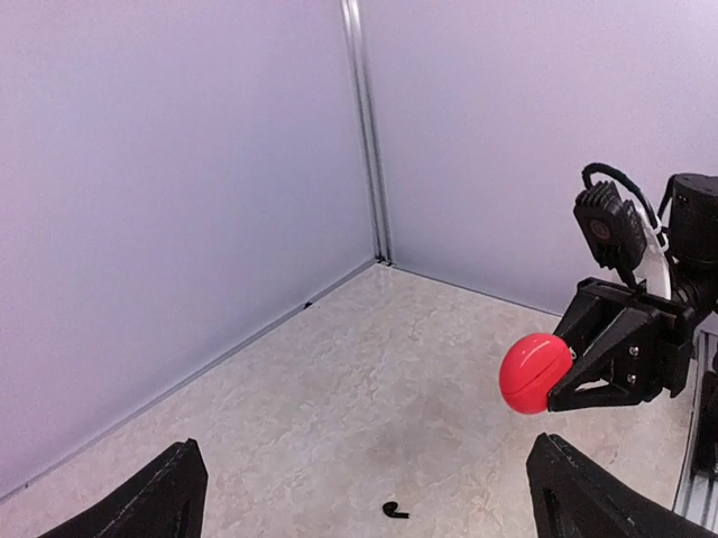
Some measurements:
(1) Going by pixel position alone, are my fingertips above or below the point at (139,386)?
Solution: below
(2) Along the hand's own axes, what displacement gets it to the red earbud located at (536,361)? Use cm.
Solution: right 9.9 cm, down 5.0 cm, forward 9.9 cm
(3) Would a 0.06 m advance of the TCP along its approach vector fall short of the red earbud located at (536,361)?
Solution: yep
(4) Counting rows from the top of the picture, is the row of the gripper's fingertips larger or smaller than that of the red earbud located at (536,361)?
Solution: larger
